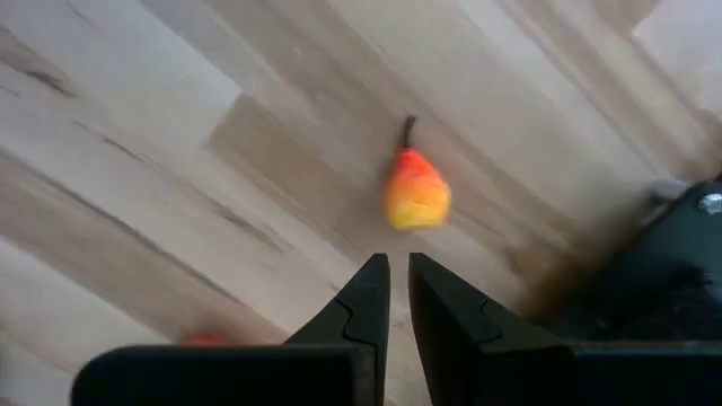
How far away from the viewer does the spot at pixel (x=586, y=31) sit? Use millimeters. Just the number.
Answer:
166
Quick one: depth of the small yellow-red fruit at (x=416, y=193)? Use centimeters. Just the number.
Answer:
15.9
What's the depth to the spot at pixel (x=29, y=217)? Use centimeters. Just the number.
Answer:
17.7
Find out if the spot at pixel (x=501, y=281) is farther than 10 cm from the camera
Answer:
Yes
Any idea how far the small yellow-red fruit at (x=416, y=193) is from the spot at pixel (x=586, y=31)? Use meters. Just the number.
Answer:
0.109
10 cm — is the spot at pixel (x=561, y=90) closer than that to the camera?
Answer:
No
